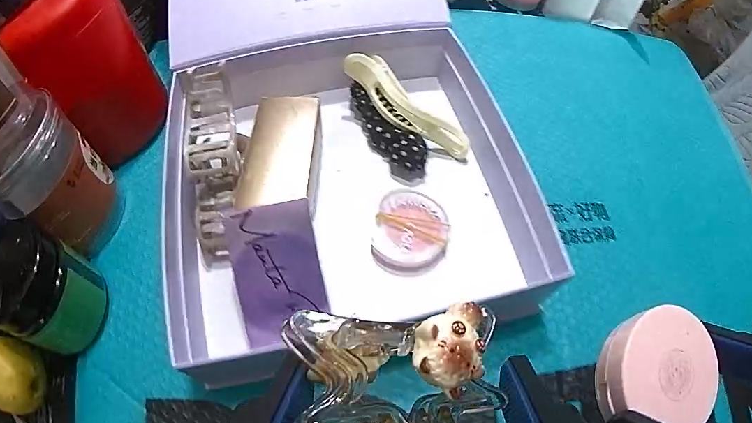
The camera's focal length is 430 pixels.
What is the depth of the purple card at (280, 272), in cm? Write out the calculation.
True size ≈ 4.8 cm
Edges: (235, 282), (319, 265)
Size in pixels = √((319 - 235)² + (282 - 265)²) = 86 px
Depth = focal length × true size / size in pixels = 430 × 4.8 / 86 = 24.0 cm
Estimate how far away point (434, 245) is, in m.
0.274
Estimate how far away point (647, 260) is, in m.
0.299
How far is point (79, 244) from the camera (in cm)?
24.2
